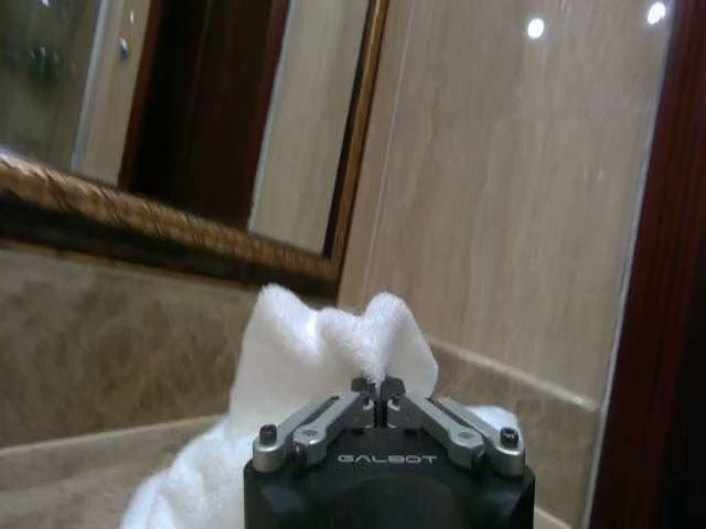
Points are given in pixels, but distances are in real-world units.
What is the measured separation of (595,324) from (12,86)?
648mm

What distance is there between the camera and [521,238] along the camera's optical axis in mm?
497

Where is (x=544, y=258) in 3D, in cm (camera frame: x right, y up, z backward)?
(24.6, 1.1, -47.8)

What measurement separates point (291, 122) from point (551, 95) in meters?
0.439

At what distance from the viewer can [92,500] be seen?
0.258 meters

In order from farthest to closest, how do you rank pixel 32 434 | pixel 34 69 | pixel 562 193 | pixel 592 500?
1. pixel 562 193
2. pixel 592 500
3. pixel 34 69
4. pixel 32 434

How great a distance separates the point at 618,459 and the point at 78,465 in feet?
1.717

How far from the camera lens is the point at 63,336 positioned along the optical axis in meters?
0.290

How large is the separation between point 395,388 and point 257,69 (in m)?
0.511

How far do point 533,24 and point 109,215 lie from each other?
56.8 centimetres

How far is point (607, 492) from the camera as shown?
396 mm

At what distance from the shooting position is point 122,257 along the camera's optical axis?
320mm

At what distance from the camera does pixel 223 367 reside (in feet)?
1.351

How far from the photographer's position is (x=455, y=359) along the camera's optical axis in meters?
0.509

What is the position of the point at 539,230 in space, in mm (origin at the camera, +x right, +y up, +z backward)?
(244, 39, -485)

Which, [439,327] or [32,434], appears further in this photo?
[439,327]

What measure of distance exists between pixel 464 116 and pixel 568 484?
1.330 feet

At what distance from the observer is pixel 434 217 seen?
0.569m

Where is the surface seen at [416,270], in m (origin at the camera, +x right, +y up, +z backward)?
(0.090, -0.001, -0.573)

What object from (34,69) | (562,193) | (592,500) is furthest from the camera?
(562,193)

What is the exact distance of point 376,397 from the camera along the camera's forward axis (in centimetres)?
17.2

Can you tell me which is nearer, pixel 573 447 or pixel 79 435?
pixel 79 435
